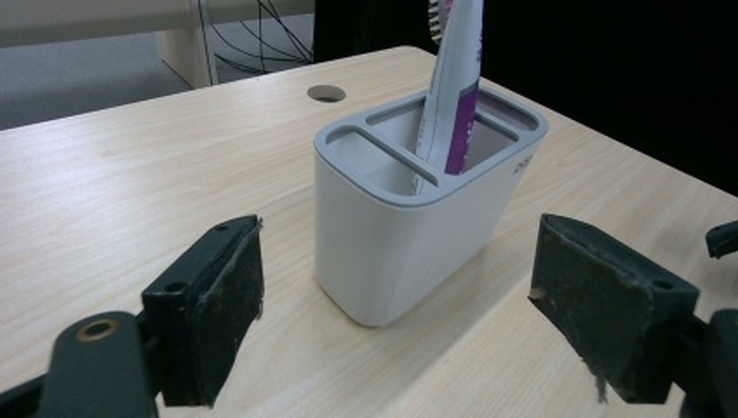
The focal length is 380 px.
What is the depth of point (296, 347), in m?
0.223
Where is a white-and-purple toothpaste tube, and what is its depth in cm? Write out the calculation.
Location: (446, 122)
Opposite edges: (431, 80), (478, 89)
Apparent size = √((478 - 431)² + (89 - 80)²) = 48 px
Physical size ≈ 2.8 cm
Depth = focal length · physical size / apparent size = 380 · 2.8 / 48 = 22.2 cm
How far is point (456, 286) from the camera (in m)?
0.274
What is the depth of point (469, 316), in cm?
25.7
